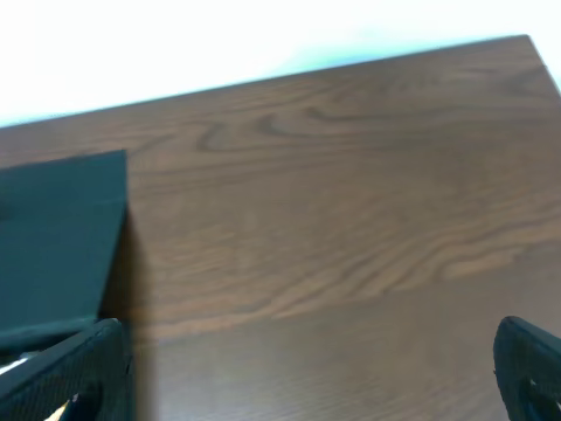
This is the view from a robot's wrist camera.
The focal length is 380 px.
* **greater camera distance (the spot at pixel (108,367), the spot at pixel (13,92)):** the spot at pixel (13,92)
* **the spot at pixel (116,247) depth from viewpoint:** 48.5 cm
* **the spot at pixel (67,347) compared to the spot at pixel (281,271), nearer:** the spot at pixel (67,347)
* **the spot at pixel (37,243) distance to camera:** 49.8 cm
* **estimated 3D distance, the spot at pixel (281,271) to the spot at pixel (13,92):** 46.0 cm
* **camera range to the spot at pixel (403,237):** 49.7 cm
